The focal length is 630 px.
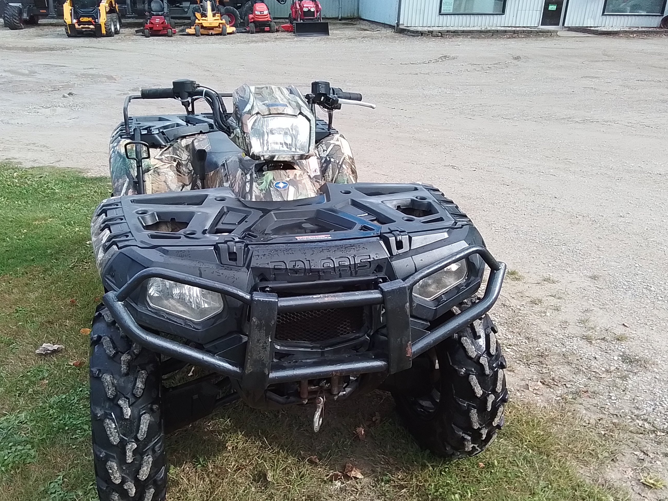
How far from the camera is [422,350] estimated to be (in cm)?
226

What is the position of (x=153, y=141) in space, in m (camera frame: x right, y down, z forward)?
(-1.08, -0.66, 3.77)

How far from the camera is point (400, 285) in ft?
6.97

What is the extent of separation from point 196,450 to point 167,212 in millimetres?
1138

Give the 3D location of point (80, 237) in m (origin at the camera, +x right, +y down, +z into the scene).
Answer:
(-2.16, -0.11, 5.30)

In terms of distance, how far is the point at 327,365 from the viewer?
7.07ft

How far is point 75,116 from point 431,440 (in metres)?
9.16

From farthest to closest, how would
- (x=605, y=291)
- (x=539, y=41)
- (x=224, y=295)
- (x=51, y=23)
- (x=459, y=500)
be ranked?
1. (x=51, y=23)
2. (x=539, y=41)
3. (x=605, y=291)
4. (x=459, y=500)
5. (x=224, y=295)

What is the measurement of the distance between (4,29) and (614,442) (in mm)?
25454

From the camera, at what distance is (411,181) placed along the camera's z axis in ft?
22.7

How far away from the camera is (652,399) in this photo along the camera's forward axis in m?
3.37

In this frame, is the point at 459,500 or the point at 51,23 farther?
the point at 51,23

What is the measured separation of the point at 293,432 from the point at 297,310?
1.20 metres

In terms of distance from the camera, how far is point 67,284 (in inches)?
176

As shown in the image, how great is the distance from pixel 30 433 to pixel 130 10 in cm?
2512

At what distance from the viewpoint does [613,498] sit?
8.87ft

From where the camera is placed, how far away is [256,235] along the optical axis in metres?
2.37

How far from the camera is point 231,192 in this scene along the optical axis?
282 cm

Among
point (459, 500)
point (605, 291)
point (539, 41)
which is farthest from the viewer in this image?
point (539, 41)

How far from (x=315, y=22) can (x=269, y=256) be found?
21.3 meters

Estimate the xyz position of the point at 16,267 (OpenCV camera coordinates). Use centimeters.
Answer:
(-242, 13, 471)

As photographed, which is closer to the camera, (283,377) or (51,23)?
(283,377)

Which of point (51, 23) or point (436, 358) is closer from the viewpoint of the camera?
point (436, 358)
